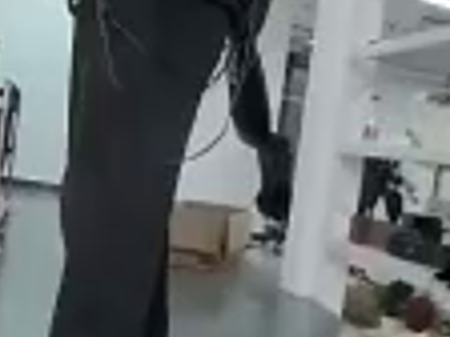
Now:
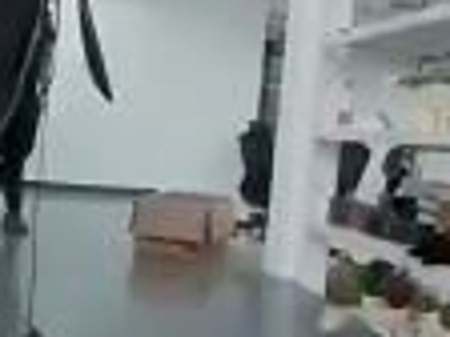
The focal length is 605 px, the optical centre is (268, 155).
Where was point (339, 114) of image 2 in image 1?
[364, 129]
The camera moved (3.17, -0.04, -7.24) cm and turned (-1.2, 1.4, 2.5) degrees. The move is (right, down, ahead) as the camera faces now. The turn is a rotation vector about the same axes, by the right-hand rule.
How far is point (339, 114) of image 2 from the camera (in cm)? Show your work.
Same point in image 1: (364, 129)
Lens distortion: small
With the camera's turn undone = (364, 129) rotated by (1.2, -1.4, -2.5) degrees = (348, 113)
Parallax in x = 348 - 339 = 9 px, too small to triangulate
Depth by eye ~ 280.2 cm
